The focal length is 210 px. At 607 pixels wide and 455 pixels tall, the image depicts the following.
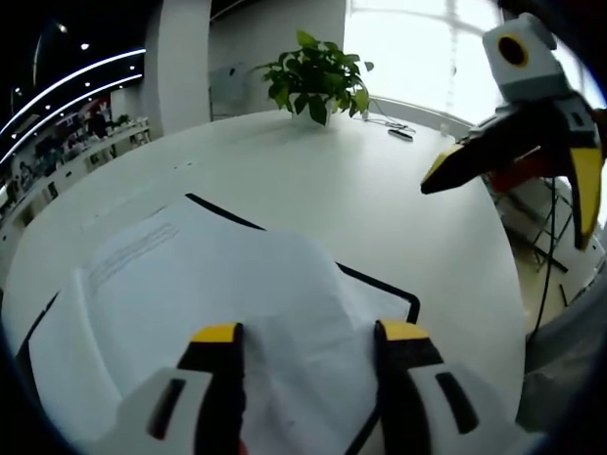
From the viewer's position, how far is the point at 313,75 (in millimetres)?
524

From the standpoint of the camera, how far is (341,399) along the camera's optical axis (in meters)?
0.078

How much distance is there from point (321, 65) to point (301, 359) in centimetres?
73.6

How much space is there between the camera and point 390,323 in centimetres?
9.6

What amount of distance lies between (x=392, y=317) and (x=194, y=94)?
9.898ft

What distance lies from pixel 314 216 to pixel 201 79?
2942 millimetres

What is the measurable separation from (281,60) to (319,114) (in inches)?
9.37

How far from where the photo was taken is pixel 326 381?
0.088m

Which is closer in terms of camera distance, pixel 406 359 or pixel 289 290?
pixel 406 359

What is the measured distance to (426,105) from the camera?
5.108 feet

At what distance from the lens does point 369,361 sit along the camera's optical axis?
0.094m

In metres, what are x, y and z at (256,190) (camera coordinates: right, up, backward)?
(-0.067, 0.052, -0.282)

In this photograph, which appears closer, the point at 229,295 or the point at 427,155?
the point at 229,295

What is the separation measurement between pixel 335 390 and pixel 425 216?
242 millimetres

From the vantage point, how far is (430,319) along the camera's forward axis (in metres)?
0.129

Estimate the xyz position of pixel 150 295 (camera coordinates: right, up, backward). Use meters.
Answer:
(-0.126, -0.055, -0.127)

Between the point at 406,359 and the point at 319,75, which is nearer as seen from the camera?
the point at 406,359

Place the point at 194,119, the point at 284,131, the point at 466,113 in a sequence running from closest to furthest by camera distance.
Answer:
1. the point at 284,131
2. the point at 466,113
3. the point at 194,119

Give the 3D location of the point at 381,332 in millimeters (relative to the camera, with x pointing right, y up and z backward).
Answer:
(40, -54, -90)

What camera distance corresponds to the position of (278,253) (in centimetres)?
17.2

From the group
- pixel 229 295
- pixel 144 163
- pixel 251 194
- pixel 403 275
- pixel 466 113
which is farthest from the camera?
pixel 466 113

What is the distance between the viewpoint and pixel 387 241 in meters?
0.203

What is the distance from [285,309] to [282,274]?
0.032 meters
